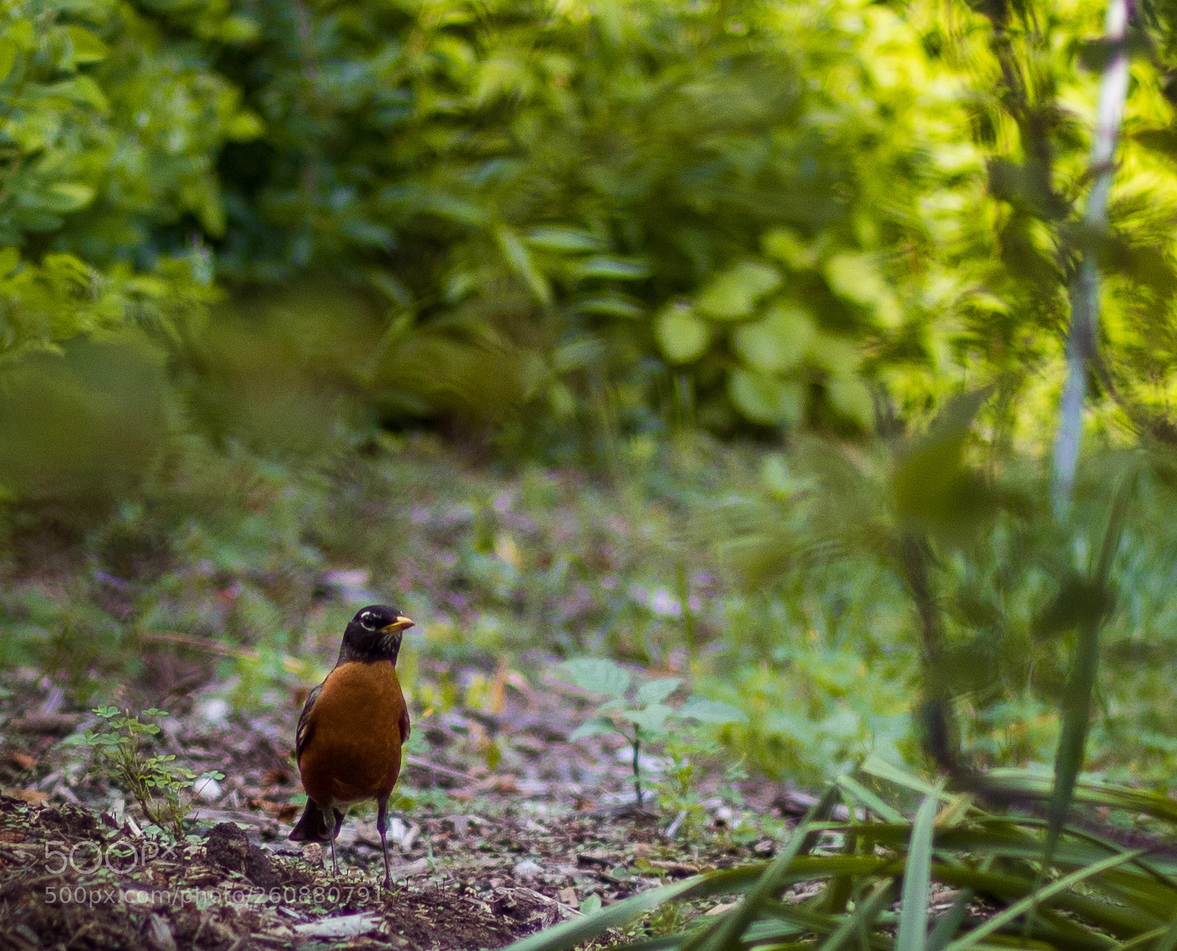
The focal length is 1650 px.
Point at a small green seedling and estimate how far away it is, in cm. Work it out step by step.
Position in the image: (641, 708)
Endpoints: (560, 671), (746, 720)
Apparent size = √((746 - 560)² + (720 - 671)²) = 192 px
Actual size ≈ 14.5 cm
Depth = focal length × actual size / apparent size = 1650 × 14.5 / 192 = 124.6 cm
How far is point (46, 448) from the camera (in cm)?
59.8
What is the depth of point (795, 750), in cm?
146.5
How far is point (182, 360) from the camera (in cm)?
63.6
